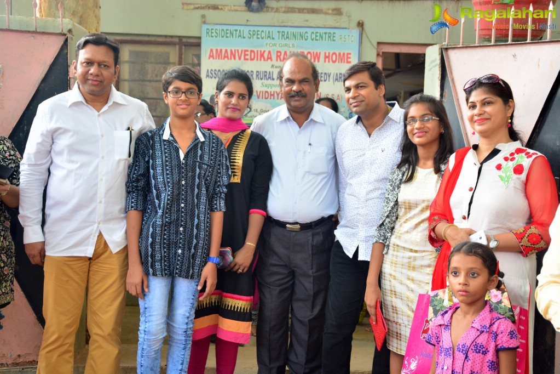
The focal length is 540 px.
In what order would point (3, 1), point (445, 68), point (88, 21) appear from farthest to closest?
point (3, 1) → point (88, 21) → point (445, 68)

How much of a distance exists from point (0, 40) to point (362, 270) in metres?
2.82

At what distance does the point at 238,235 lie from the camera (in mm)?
3205

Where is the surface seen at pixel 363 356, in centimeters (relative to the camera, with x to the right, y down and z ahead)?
(65, 133, 427)

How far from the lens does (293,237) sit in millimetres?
3264

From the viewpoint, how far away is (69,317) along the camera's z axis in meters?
3.00

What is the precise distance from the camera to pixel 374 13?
681cm

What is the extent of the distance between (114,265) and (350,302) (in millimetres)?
1380

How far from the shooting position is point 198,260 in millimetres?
2934

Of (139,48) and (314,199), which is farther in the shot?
(139,48)

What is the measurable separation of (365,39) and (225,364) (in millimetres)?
4815

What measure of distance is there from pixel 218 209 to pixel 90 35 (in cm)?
121

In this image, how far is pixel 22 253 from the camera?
372cm

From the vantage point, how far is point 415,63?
8.21m

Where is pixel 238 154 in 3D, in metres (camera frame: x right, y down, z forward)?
(-0.25, -0.19, 3.22)

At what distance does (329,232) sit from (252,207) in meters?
0.52

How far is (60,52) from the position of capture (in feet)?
12.2

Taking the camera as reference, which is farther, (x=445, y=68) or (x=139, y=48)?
(x=139, y=48)

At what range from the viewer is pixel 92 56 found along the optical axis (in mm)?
2977

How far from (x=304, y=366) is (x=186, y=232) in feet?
3.71

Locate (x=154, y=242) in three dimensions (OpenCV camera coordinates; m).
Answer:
(-0.67, 0.29, 2.88)

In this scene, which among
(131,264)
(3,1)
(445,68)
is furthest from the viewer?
(3,1)

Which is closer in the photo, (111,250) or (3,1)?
(111,250)
